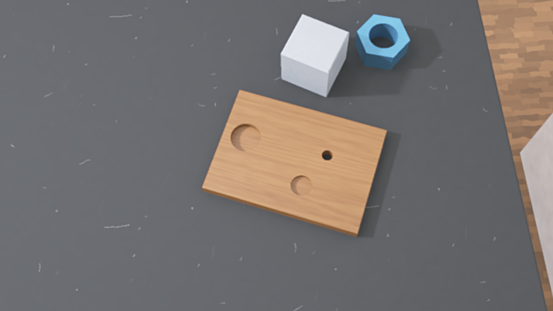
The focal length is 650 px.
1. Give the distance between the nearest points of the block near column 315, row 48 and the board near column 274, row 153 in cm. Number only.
1.8
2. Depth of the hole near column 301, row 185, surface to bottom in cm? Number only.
0.3
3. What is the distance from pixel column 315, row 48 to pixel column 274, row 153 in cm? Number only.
8.9
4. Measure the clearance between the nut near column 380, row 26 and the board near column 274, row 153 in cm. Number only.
5.7
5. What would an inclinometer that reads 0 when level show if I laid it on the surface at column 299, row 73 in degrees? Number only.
90
